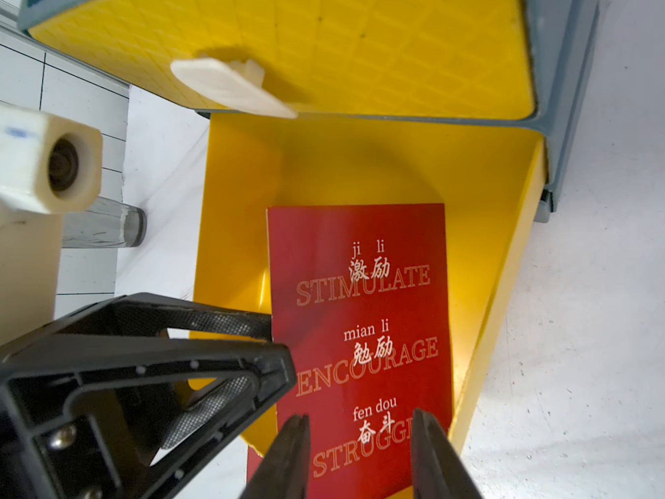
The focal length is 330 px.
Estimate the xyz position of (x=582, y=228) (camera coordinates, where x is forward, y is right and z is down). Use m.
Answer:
(0.203, 0.164, -0.013)

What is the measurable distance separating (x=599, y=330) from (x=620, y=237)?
5.5cm

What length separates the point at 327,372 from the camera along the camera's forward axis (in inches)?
5.69

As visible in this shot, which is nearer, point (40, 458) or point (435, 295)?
point (40, 458)

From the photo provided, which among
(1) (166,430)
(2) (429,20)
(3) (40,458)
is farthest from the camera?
(1) (166,430)

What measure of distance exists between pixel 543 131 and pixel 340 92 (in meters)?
0.06

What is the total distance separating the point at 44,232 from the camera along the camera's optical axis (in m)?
0.13

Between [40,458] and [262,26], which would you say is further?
[40,458]

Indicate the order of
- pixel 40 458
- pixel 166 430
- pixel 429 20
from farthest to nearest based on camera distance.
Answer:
pixel 166 430 → pixel 40 458 → pixel 429 20

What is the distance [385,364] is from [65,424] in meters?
0.12

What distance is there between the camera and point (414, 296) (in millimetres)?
163

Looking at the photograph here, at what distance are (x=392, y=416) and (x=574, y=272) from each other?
15.0cm

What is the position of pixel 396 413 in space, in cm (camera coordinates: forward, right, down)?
(15.7, 3.1, 7.3)

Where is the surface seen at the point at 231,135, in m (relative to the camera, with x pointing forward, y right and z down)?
(0.224, -0.065, -0.071)

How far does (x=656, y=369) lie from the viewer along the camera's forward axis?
0.580 feet

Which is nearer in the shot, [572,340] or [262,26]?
[262,26]

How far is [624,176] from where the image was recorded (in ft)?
0.63

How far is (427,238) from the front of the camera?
166mm

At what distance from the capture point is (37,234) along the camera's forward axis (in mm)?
130

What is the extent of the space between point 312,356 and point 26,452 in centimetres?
9.0

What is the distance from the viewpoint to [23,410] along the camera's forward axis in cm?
10.6

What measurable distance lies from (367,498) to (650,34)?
29.7cm

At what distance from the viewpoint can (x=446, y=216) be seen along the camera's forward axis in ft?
0.58
